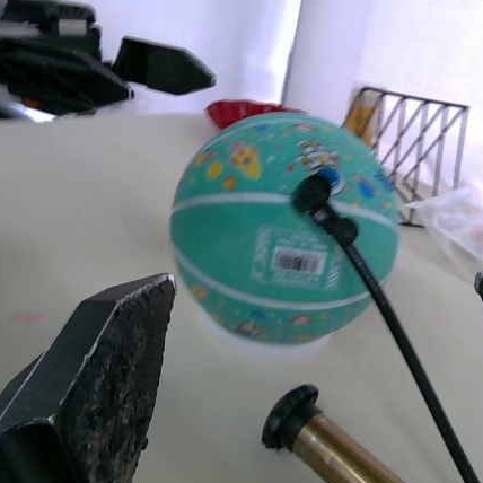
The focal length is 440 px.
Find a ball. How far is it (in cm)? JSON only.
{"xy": [258, 265], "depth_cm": 28.1}
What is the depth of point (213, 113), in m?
0.832
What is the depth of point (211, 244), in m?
0.287
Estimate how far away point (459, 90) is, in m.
0.798
